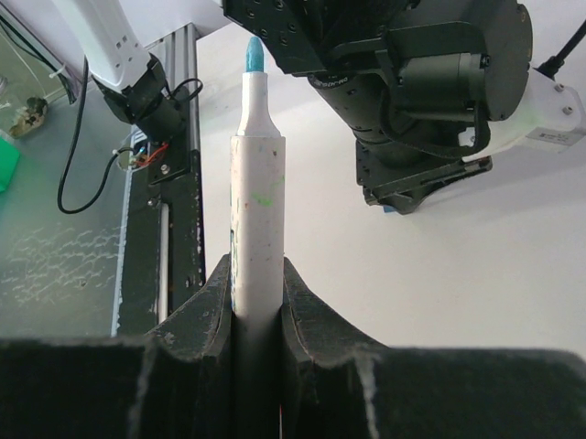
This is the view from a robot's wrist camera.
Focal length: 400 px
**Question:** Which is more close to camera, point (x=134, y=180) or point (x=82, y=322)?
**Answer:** Point (x=82, y=322).

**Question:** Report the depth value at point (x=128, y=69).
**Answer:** ~482 mm.

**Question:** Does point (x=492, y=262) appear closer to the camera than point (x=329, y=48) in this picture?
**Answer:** Nope.

